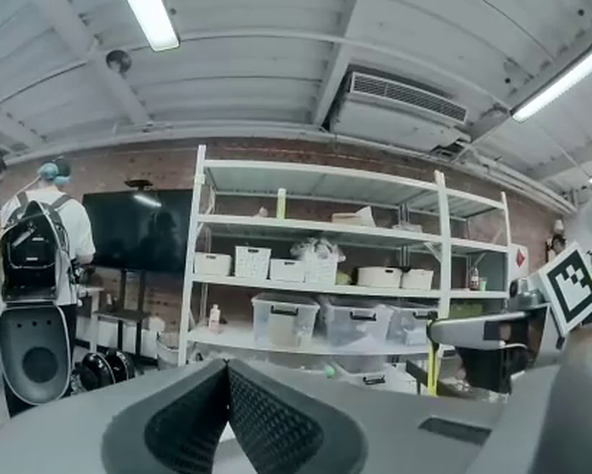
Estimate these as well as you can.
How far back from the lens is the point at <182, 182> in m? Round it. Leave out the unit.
2.1
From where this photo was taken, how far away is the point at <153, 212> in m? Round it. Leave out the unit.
1.5
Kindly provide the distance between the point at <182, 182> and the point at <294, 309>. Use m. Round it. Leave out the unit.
1.7
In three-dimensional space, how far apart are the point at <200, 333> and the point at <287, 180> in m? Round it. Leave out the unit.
1.4
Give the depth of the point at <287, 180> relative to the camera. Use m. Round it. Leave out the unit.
1.8
